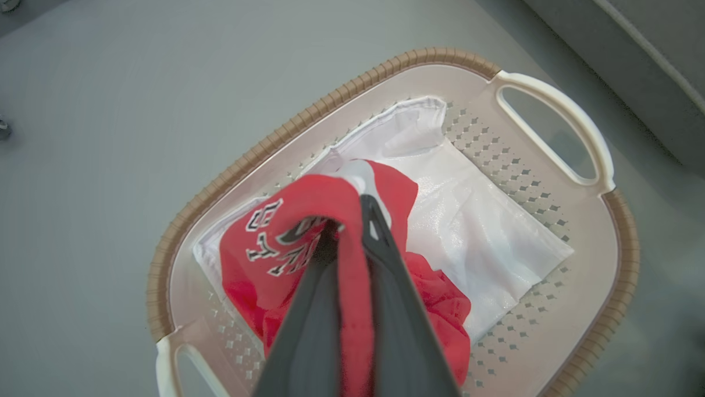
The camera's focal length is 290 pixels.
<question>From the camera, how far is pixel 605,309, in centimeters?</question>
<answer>17 centimeters.</answer>
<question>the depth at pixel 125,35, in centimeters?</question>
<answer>39 centimeters.</answer>
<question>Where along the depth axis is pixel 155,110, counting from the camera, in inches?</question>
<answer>14 inches.</answer>
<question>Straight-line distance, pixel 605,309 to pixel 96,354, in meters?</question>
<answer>0.49 meters.</answer>
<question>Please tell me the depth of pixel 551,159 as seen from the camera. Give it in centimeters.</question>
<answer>22 centimeters.</answer>
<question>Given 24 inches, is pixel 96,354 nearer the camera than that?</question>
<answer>Yes.</answer>
